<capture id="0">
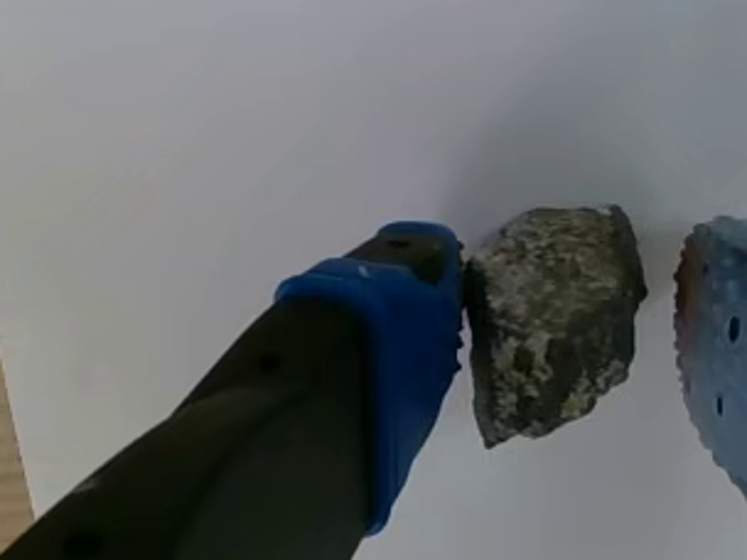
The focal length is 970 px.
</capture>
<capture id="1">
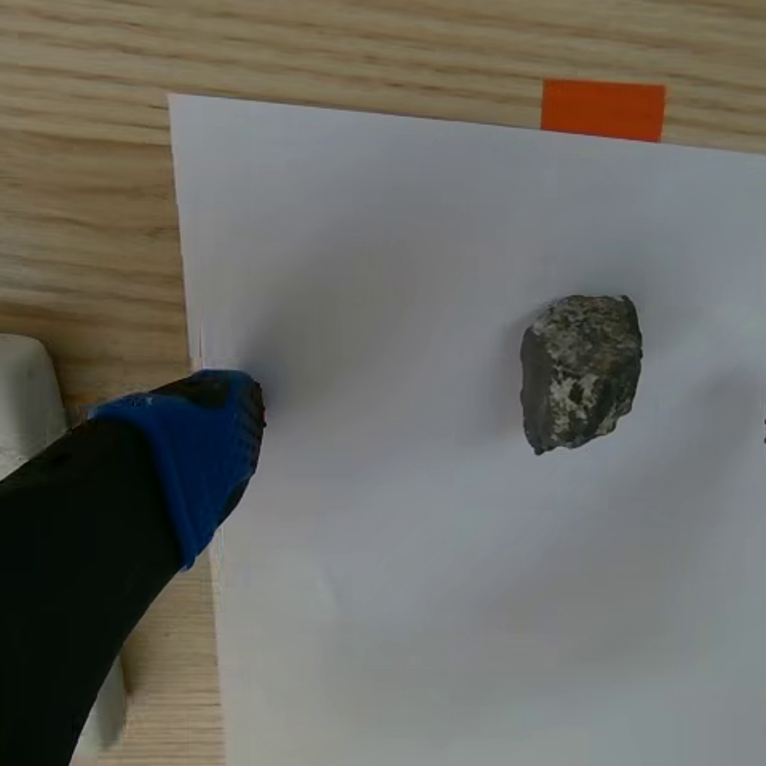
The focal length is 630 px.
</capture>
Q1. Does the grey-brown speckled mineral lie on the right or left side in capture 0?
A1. right

